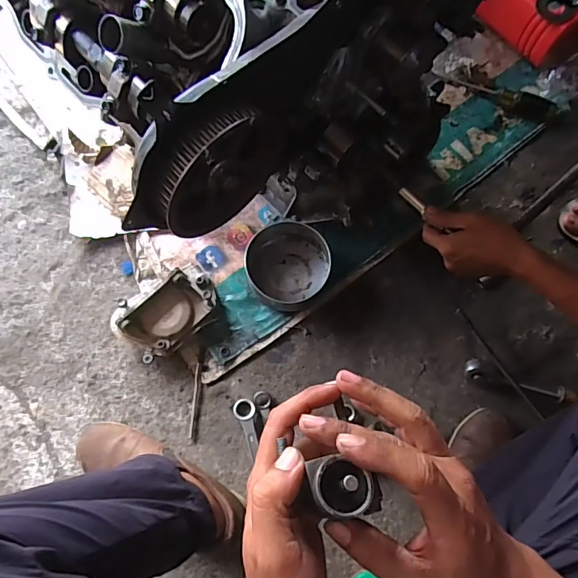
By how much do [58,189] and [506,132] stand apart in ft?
2.782

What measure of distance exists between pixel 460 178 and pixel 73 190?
713mm

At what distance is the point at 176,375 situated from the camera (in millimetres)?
750

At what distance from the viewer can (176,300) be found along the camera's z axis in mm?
731

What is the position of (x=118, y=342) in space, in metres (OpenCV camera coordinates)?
(-0.293, 0.091, 0.760)

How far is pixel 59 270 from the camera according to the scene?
79.5 centimetres

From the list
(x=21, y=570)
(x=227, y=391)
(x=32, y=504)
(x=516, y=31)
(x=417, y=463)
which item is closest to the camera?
(x=417, y=463)

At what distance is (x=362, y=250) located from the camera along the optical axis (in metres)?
0.820

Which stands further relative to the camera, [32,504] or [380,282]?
[380,282]

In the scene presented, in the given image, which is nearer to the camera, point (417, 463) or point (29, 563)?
point (417, 463)

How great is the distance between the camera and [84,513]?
1.259 feet

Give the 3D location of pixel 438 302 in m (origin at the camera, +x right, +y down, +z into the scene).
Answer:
(0.257, 0.024, 0.778)

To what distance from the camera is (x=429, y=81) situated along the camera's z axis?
72.8 centimetres

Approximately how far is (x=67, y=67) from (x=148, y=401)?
50.3 centimetres

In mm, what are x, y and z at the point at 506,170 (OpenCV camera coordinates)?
(400, -217, 834)

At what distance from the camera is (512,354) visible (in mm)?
763

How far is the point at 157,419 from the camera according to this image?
729 millimetres

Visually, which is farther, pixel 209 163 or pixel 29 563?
pixel 209 163

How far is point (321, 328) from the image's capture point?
769mm

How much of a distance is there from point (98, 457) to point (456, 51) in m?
0.983

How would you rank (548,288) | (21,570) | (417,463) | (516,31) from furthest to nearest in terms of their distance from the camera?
1. (516,31)
2. (548,288)
3. (21,570)
4. (417,463)

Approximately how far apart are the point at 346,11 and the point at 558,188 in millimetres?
351

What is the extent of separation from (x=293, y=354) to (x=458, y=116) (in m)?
0.551
